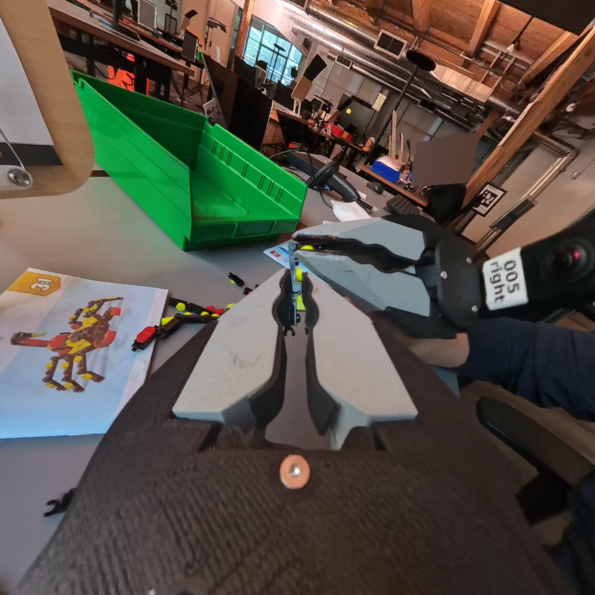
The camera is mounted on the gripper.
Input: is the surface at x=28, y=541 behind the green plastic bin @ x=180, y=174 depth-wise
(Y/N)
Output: N
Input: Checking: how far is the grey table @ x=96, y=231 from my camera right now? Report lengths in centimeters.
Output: 27cm
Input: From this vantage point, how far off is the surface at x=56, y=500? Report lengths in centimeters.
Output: 12cm
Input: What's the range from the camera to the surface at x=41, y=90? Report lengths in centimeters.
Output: 20cm
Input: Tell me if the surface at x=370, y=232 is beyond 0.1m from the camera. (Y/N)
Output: Y
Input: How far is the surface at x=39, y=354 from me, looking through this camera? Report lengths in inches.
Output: 6in
